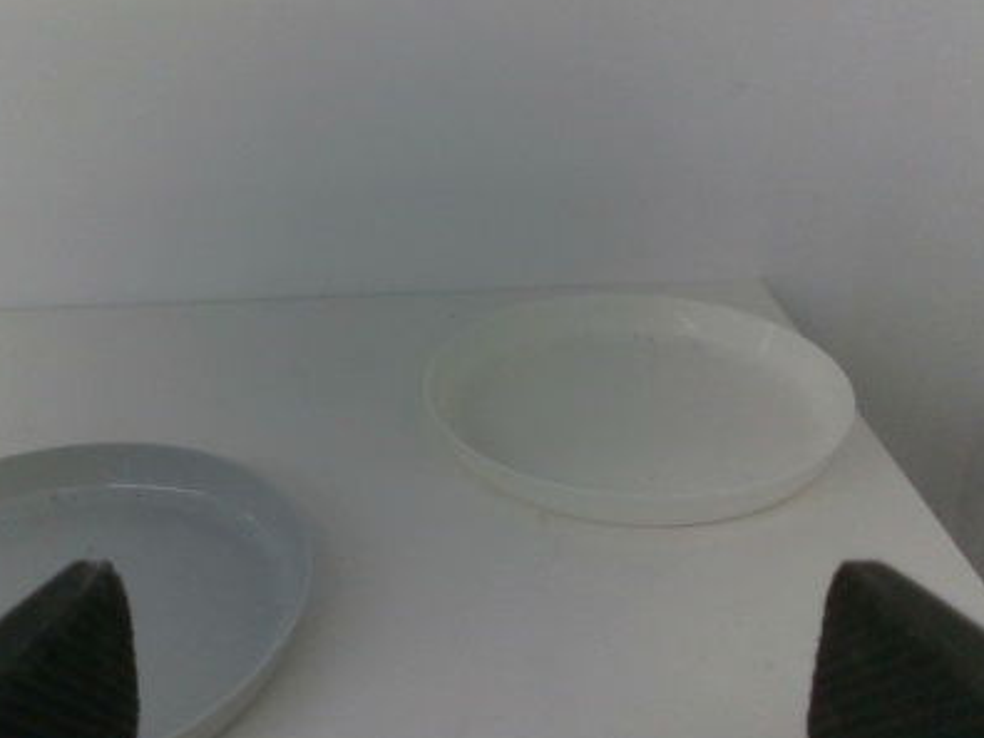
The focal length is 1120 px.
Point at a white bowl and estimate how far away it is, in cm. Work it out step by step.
Location: (639, 406)
Endpoints: (428, 410), (856, 410)
Size in pixels = 856 − 428 = 428 px
Physical size ≈ 19.2 cm
Distance = focal length × physical size ÷ size in pixels = 1120 × 19.2 ÷ 428 = 50.2 cm
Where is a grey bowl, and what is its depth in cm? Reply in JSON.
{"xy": [172, 567], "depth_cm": 42.6}
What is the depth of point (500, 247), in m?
0.654
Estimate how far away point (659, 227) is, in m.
0.651
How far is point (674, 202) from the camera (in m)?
0.644
